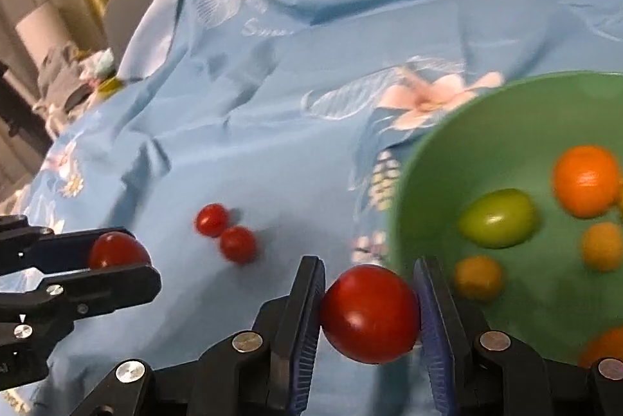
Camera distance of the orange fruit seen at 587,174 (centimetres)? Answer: 20.6
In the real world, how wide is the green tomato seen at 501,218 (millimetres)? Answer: 44
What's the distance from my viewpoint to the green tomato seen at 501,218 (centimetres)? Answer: 21.2
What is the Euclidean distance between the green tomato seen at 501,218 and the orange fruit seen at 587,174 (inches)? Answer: 2.3
